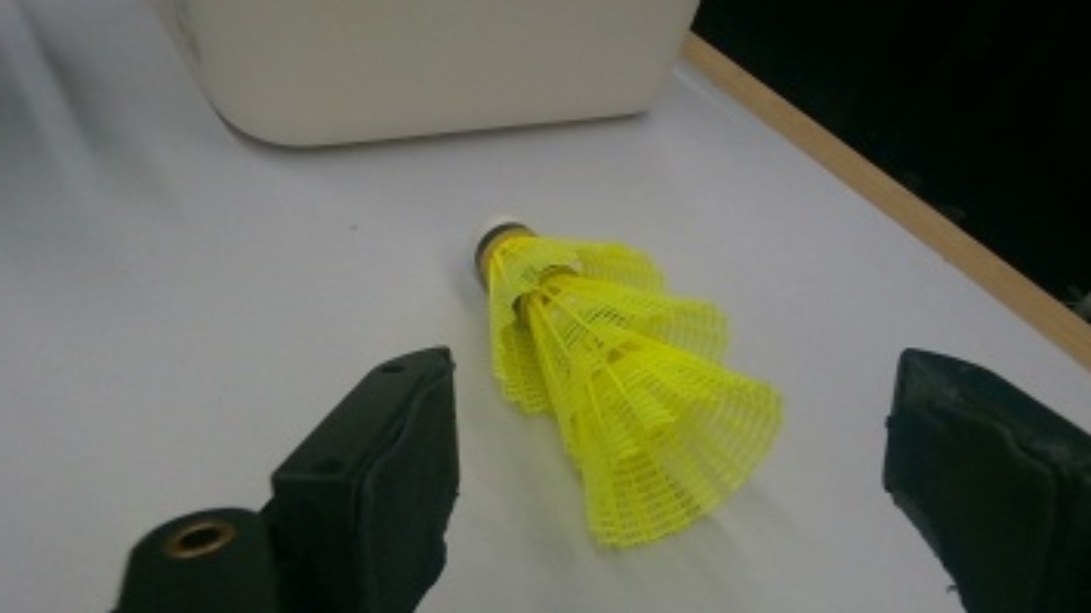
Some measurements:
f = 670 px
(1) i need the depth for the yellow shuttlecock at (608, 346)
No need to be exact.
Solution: approx. 20 centimetres
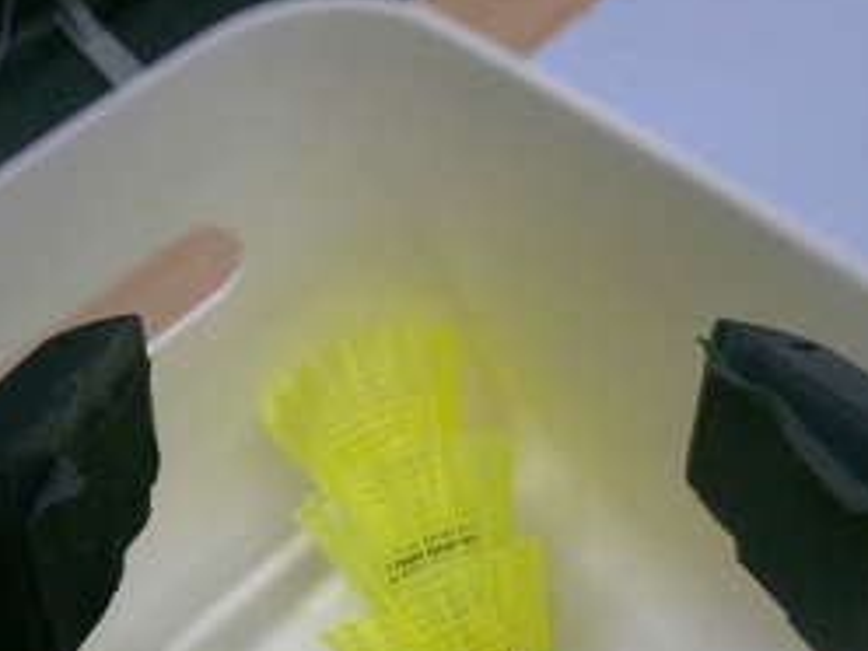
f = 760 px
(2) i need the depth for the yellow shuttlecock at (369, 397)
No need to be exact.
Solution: approx. 22 centimetres
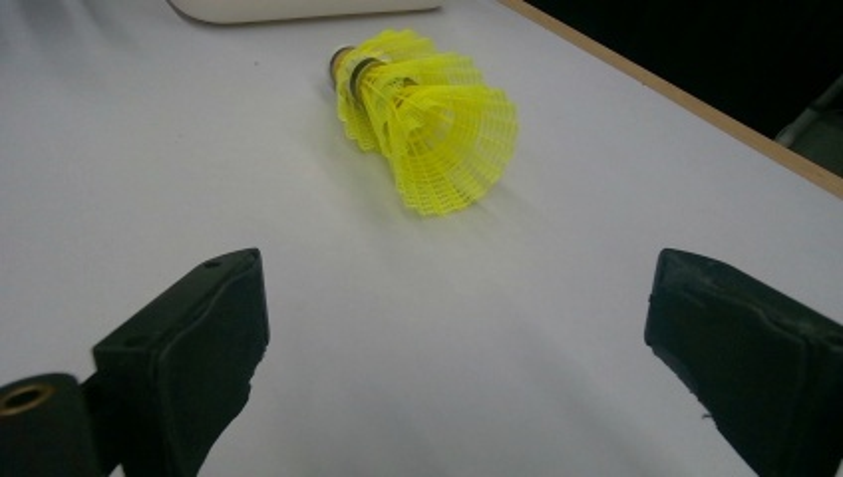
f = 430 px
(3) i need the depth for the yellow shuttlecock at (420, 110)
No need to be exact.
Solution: approx. 19 centimetres
